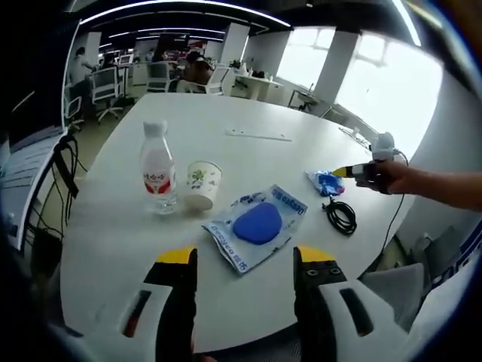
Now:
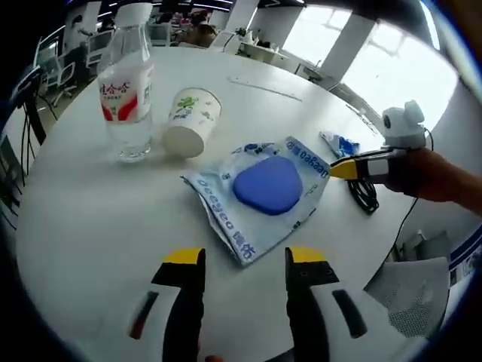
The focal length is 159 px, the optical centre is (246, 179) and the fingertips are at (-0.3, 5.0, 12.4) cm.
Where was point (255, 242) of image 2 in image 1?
[247, 261]
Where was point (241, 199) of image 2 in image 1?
[238, 236]
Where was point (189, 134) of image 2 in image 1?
[203, 199]
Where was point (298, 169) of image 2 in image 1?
[280, 210]
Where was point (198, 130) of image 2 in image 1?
[208, 195]
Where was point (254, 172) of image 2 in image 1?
[247, 217]
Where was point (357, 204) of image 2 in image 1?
[335, 229]
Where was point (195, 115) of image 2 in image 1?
[205, 185]
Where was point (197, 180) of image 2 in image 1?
[211, 226]
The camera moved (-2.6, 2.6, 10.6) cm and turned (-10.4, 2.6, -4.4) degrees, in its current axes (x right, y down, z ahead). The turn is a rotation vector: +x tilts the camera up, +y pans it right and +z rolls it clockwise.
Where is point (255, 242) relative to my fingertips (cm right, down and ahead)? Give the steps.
Same point in image 1: (247, 261)
Lens distortion: small
With the camera's turn undone = (247, 261) rotated by (10.4, -2.6, 4.4) degrees = (235, 227)
Shift in x = 235 - 255 = -20 px
Pixels from centre = 235 - 246 = -11 px
Depth = (focal length * move right - pixels from centre * move ahead) / shift = (159 * (-2.6) - (-11) * 10.6) / (-20) = (-413.4 - (-116.6)) / (-20) = -296.8 / (-20) = 14.8 cm
Right of the camera ≈ 0.9 cm
Down from the camera ≈ 6.2 cm
Offset = (right, down, depth) - fingertips = (0.9, 6.2, 14.8) - (-0.3, 5.0, 12.4) = (1.2, 1.2, 2.4) cm
Between the fingers? no
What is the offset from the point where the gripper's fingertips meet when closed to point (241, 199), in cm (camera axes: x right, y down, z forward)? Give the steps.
Same point in image 1: (238, 236)
Lens distortion: small
With the camera's turn undone = (238, 236) rotated by (10.4, -2.6, 4.4) degrees = (228, 204)
Shift in x = 228 - 241 = -13 px
Pixels from centre = 228 - 246 = -18 px
Depth = (focal length * move right - pixels from centre * move ahead) / shift = (159 * (-2.6) - (-18) * 10.6) / (-13) = (-413.4 - (-190.8)) / (-13) = -222.6 / (-13) = 17.1 cm
Right of the camera = (x - centre x) * depth / focal length = (241 - 246) * 17.1 / 159 = -0.5 cm
Down from the camera = (y - centre y) * depth / focal length = (199 - 179) * 17.1 / 159 = 2.2 cm
Offset = (right, down, depth) - fingertips = (-0.5, 2.2, 17.1) - (-0.3, 5.0, 12.4) = (-0.2, -2.8, 4.7) cm
Between the fingers? no
